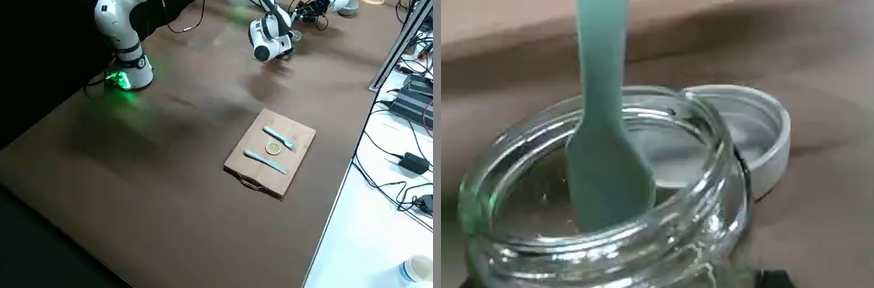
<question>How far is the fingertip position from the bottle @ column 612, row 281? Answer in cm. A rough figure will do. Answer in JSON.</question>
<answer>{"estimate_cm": 5}</answer>
